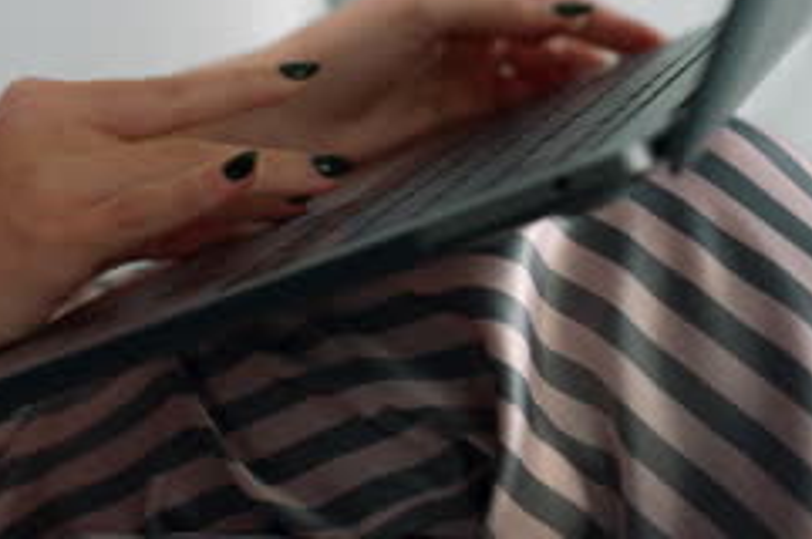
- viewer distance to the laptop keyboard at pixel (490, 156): 29.1 inches
